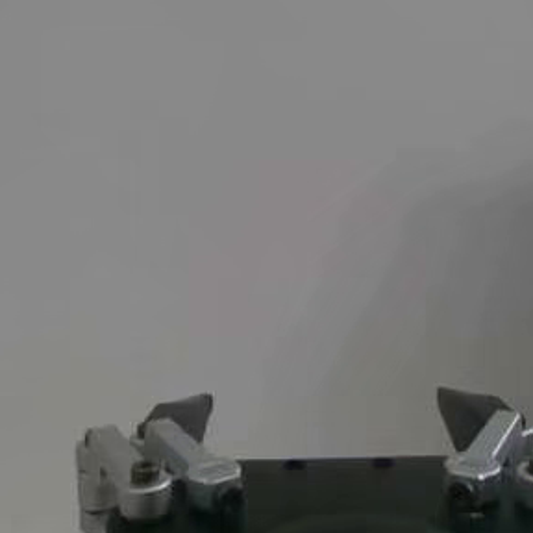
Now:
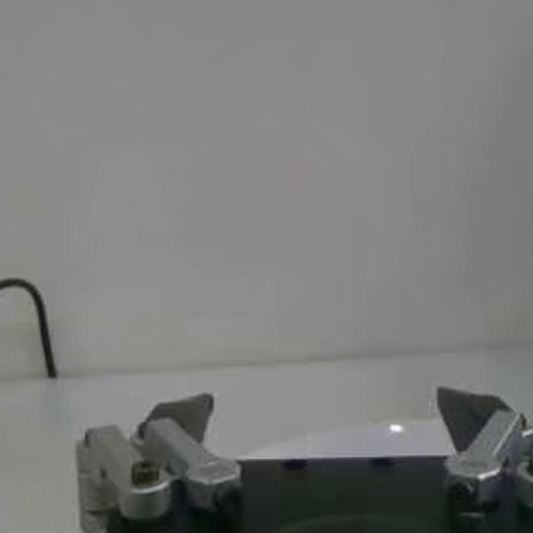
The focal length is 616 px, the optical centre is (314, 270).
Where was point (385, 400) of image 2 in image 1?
out of view
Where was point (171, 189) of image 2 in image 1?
[0, 374]
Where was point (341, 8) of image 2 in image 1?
[211, 204]
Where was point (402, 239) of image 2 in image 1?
[258, 441]
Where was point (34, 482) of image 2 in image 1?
out of view
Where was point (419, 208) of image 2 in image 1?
[278, 408]
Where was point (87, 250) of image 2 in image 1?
out of view
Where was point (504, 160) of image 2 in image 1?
[365, 362]
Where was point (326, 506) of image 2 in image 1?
on the gripper
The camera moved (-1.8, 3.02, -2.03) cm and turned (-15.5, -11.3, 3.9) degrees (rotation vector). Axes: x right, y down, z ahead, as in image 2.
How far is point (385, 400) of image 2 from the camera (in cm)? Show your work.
In image 1: out of view, so can't triangulate
Estimated depth ≈ 48.8 cm
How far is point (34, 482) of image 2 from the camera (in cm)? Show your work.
In image 1: out of view, so can't triangulate
Estimated depth ≈ 38.3 cm
